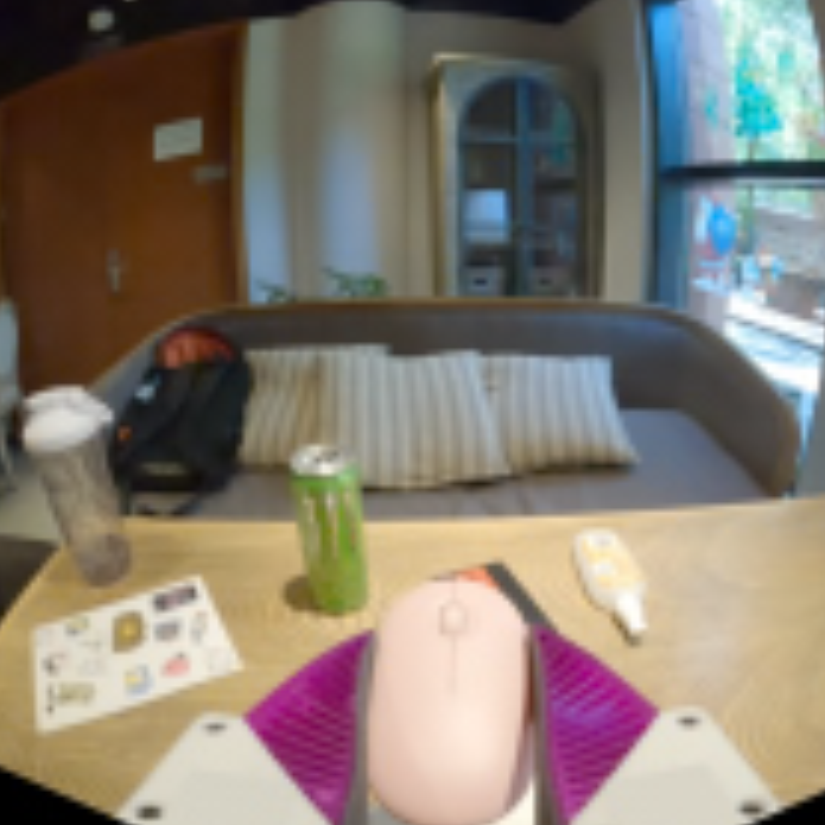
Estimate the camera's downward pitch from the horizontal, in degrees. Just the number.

21

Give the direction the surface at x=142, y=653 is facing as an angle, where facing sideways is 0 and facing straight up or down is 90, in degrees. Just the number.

89

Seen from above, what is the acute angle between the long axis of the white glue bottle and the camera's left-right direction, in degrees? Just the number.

82

